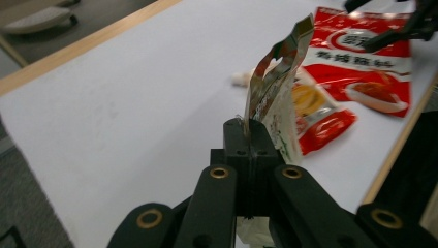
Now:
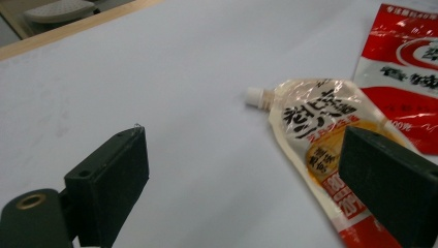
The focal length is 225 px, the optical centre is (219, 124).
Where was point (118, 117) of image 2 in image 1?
[149, 101]
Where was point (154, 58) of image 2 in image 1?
[163, 59]
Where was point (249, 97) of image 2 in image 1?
[234, 79]
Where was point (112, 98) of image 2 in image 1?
[141, 90]
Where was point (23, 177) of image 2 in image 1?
[99, 143]
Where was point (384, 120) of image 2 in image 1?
[315, 84]
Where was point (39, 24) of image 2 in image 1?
[17, 35]
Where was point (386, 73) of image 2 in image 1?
[320, 55]
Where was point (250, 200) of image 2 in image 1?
hidden
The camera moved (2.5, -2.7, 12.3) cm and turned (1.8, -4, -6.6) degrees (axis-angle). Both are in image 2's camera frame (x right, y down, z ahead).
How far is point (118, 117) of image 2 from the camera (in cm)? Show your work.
In image 1: (149, 101)
Lens distortion: small
With the camera's turn undone = (149, 101) rotated by (-1.8, 4, 6.6) degrees = (169, 102)
Disparity in x = 169 - 118 = 51 px
Pixels from centre = 169 - 219 = -50 px
Depth = (focal length × move right - pixels from centre × move ahead) / disparity = (225 × 2.5 - (-50) × 12.3) / 51 = (562.5 - (-615)) / 51 = 1177.5 / 51 = 23.1 cm
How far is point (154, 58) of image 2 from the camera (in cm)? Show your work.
In image 1: (163, 59)
Lens distortion: small
With the camera's turn undone = (163, 59) rotated by (-1.8, 4, 6.6) degrees = (187, 62)
Disparity in x = 187 - 154 = 33 px
Pixels from centre = 187 - 219 = -32 px
Depth = (focal length × move right - pixels from centre × move ahead) / disparity = (225 × 2.5 - (-32) × 12.3) / 33 = (562.5 - (-393.6)) / 33 = 956.1 / 33 = 29.0 cm
